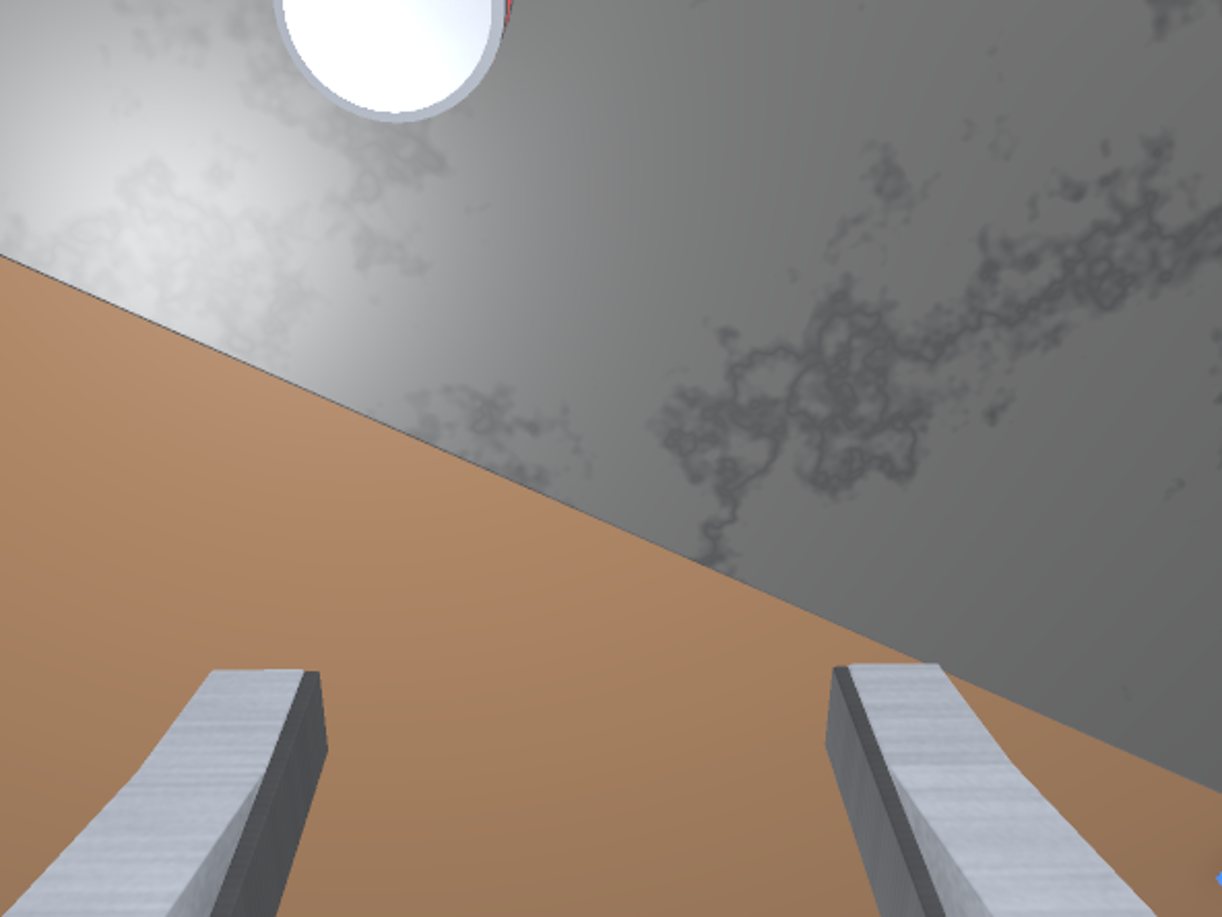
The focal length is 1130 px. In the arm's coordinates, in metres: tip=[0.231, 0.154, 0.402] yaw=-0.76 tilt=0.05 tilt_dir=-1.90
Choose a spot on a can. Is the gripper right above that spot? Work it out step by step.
Can: at (393, 34)
Going straight down, the gripper lands at: (555, 112)
Offset right in the image ≈ -0.052 m
Offset up in the image ≈ 0.042 m
Image right, in the arm's axes = (cos(yaw), sin(yaw)) = (cos(-0.76), sin(-0.76)) = (0.725, -0.689)
Image up, in the arm's axes = (-sin(yaw), cos(yaw)) = (0.689, 0.725)
Move = offset right × image right + offset up × image up = -0.052 × (0.725, -0.689) + 0.042 × (0.689, 0.725) = (-0.009, 0.066) m
Target = tip + move = (0.231, 0.154) + (-0.009, 0.066) = (0.222, 0.220) m
Length of the move = √((-0.009)² + 0.066²) = 0.067 m
Lined up (within 0.02 m)? 0.067 ≥ 0.02, so no
